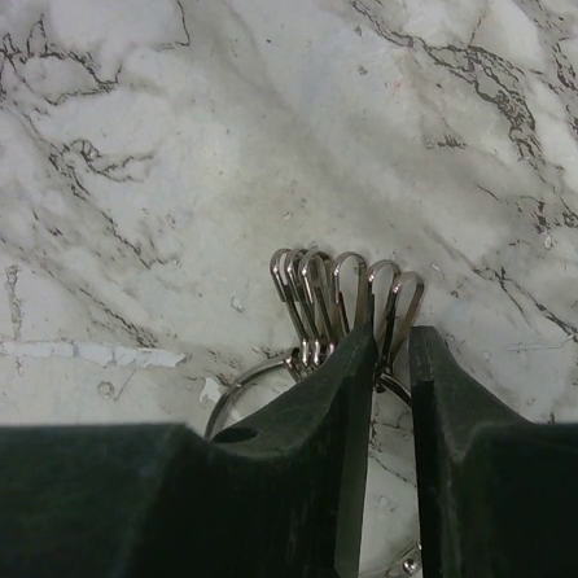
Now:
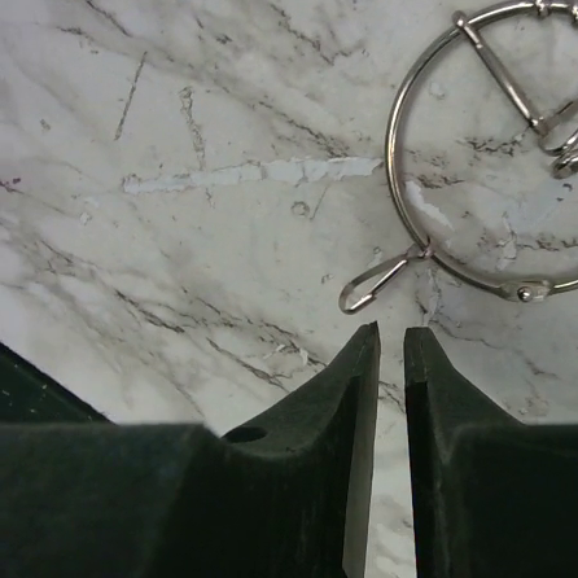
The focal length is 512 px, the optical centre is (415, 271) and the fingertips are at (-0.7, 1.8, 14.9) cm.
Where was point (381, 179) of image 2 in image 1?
[183, 372]
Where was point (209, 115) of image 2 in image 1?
[31, 293]
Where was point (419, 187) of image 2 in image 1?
[217, 384]
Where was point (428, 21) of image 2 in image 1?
[233, 248]
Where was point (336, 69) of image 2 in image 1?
[152, 273]
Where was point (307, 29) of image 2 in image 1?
[131, 236]
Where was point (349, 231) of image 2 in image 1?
[150, 416]
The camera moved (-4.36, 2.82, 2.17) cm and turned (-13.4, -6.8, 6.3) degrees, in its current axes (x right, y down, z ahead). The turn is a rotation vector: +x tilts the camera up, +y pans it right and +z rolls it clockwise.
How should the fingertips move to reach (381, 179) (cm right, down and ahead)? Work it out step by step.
In image 1: (183, 372)
Lens distortion: small
Without the rotation = (183, 372) rotated by (13.4, 6.8, -6.3) degrees = (262, 269)
Disparity in x = 262 - 381 = -119 px
Pixels from centre = 262 - 415 = -153 px
Depth = (focal length * move right - pixels from centre * move ahead) / disparity = (512 * (-4.36) - (-153) * 2.17) / (-119) = (-2232.32 - (-332.01)) / (-119) = -1900.31 / (-119) = 16.0 cm
Right of the camera = (x - centre x) * depth / focal length = (381 - 415) * 16.0 / 512 = -1.1 cm
Down from the camera = (y - centre y) * depth / focal length = (179 - 271) * 16.0 / 512 = -2.9 cm
From the fingertips = (right, down, depth) - fingertips = (-1.1, -2.9, 16.0) - (-0.7, 1.8, 14.9) = (-0.4, -4.7, 1.1) cm
Between the fingers? no
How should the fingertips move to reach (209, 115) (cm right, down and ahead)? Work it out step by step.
In image 1: (31, 293)
Lens distortion: small
Without the rotation = (31, 293) rotated by (13.4, 6.8, -6.3) degrees = (114, 212)
Disparity in y = 212 - 115 = 97 px
Pixels from centre = 212 - 271 = -59 px
Depth = (focal length * move down - pixels from centre * move ahead) / disparity = (512 * 2.82 - (-59) * 2.17) / 97 = (1443.84 - (-128.03)) / 97 = 1571.87 / 97 = 16.2 cm
Right of the camera = (x - centre x) * depth / focal length = (209 - 415) * 16.2 / 512 = -6.5 cm
Down from the camera = (y - centre y) * depth / focal length = (115 - 271) * 16.2 / 512 = -4.9 cm
From the fingertips = (right, down, depth) - fingertips = (-6.5, -4.9, 16.2) - (-0.7, 1.8, 14.9) = (-5.8, -6.7, 1.3) cm
Between the fingers? no
